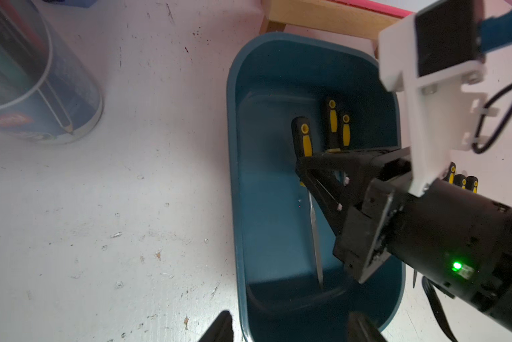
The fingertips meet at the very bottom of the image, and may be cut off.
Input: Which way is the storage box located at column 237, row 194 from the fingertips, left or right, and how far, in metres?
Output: Close to 0.036 m to the left.
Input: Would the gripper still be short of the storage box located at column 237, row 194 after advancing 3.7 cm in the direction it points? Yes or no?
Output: yes
